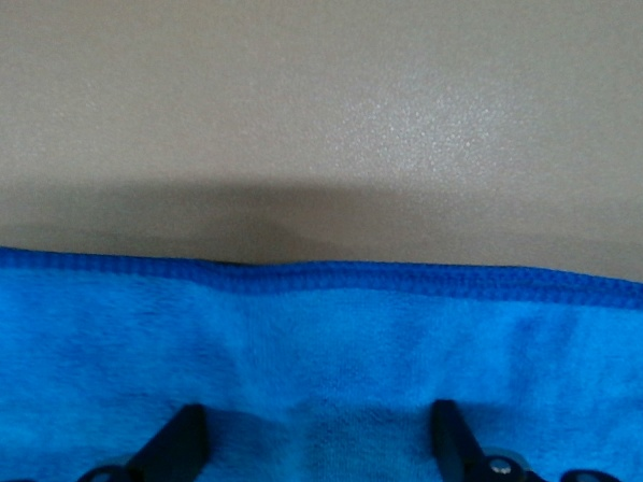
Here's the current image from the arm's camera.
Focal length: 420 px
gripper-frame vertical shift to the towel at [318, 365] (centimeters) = 3 up
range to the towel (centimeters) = 14
